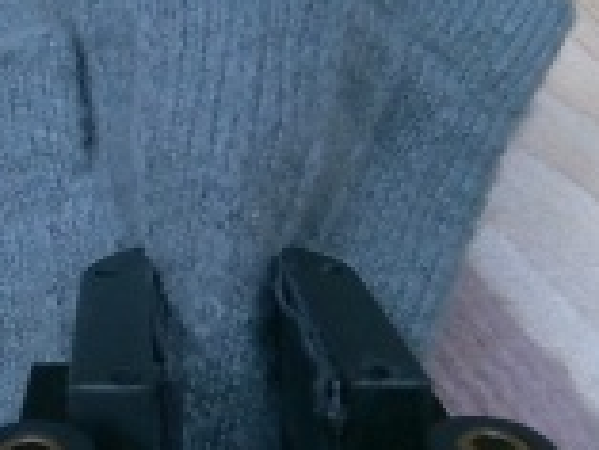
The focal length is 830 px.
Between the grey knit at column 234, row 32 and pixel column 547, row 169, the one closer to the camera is the grey knit at column 234, row 32.
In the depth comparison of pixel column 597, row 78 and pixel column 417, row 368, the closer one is pixel column 417, row 368.
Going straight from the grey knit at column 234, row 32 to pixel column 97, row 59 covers twenty-four millimetres.
